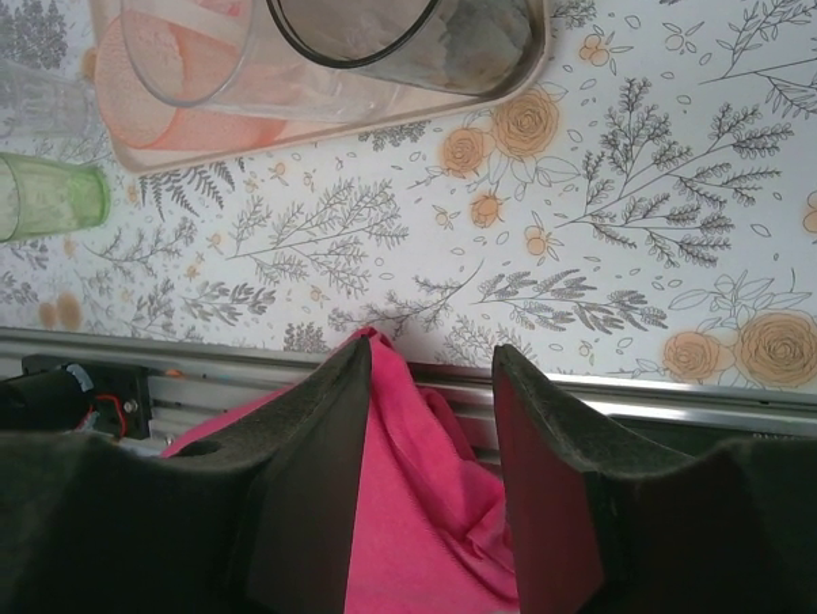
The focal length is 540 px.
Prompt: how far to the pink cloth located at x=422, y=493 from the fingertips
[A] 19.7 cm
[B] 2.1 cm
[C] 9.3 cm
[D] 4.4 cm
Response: A

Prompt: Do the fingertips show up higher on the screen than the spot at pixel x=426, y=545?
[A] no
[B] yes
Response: B

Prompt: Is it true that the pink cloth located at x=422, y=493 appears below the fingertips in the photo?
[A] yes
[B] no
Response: A

